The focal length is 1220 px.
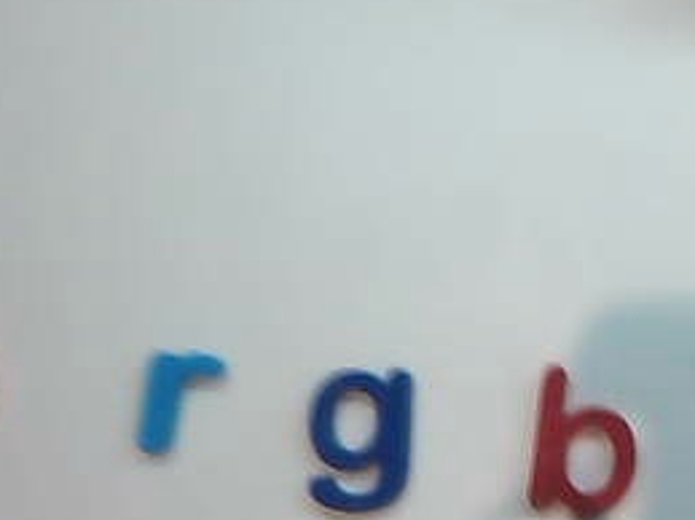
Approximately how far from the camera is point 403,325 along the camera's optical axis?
289 millimetres

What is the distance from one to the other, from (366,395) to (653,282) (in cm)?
7.2

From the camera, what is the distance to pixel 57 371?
0.306 metres

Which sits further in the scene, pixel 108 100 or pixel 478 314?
pixel 108 100

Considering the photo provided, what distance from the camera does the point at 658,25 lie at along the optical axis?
298 millimetres

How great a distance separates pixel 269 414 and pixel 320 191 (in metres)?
0.056

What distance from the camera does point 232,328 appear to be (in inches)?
11.77

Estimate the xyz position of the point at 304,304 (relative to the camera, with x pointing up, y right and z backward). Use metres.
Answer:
(-0.011, -0.010, -0.297)

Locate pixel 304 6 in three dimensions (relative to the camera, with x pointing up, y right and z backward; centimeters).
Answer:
(6.6, -1.1, -32.2)

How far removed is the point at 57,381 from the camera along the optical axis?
1.001ft

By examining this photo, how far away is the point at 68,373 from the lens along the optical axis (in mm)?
305

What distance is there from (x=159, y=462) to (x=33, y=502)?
3.0 centimetres

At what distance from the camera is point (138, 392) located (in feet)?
0.983

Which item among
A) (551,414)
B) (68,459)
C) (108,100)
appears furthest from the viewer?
(108,100)

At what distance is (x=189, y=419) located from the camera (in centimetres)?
29.5

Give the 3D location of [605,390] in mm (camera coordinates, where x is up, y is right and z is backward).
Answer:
(-30, 58, -273)

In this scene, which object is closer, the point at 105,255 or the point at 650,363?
the point at 650,363

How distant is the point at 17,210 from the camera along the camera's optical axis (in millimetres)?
322

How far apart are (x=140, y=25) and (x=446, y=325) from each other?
0.116 meters

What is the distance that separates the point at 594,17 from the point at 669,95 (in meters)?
0.029

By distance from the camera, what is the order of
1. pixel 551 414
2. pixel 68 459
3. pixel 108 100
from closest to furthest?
pixel 551 414 < pixel 68 459 < pixel 108 100

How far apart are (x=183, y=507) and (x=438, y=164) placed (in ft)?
0.327
